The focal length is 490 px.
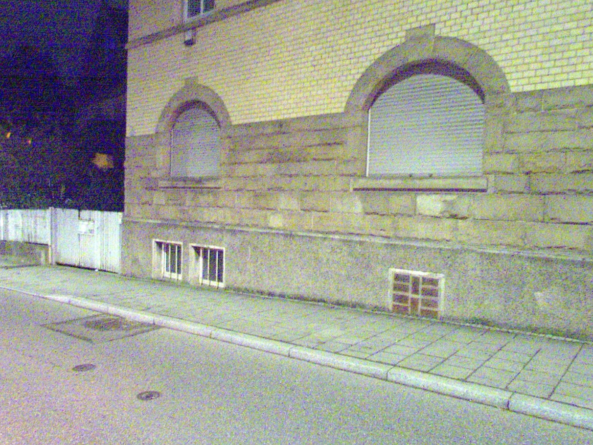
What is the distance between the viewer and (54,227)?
42.2 feet

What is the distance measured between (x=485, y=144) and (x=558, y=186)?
1.02 m

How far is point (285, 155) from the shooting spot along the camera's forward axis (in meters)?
7.83

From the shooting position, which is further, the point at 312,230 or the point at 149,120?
the point at 149,120

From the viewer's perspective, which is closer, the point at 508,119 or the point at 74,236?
the point at 508,119

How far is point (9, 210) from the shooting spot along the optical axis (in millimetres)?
15495

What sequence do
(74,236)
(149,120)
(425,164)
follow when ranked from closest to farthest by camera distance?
(425,164)
(149,120)
(74,236)

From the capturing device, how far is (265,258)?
8.06m

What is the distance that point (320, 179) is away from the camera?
747 centimetres

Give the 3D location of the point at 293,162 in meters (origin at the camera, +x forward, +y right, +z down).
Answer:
(7.79, -0.06, -0.93)

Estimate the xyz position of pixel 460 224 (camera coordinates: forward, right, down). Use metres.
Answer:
(6.22, 2.02, 0.02)

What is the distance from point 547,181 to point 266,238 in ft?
13.7

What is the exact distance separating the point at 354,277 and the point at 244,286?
2185 mm

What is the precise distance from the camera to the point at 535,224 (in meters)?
5.69

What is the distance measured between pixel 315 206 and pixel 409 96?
2068 mm

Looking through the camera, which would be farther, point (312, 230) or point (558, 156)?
point (312, 230)

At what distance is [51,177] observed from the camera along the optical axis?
50.2 feet

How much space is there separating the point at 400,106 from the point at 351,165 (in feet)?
3.42

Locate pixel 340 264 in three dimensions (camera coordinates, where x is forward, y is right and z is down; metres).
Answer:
(7.19, 0.63, 0.59)

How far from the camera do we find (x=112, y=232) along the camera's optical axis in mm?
11168

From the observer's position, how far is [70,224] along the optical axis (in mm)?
12336

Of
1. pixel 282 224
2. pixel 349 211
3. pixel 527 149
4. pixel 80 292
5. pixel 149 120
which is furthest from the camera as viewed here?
pixel 149 120

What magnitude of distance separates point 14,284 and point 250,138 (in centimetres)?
604
